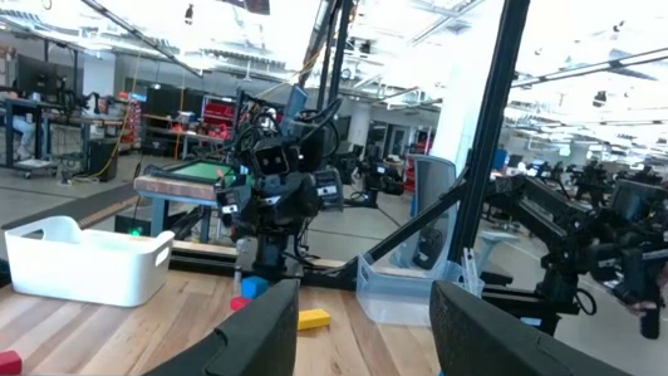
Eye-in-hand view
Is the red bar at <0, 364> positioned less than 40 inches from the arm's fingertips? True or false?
true
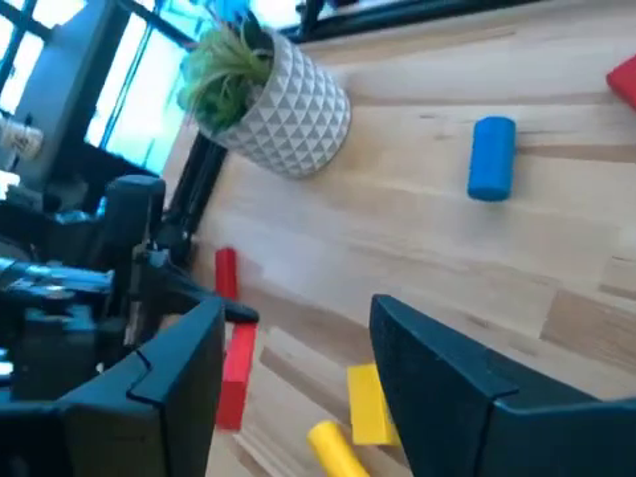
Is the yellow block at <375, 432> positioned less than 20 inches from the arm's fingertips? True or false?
true
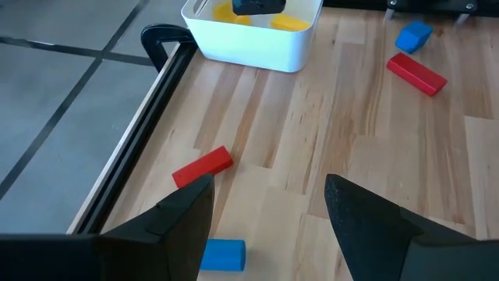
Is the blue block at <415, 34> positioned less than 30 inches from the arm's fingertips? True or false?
true
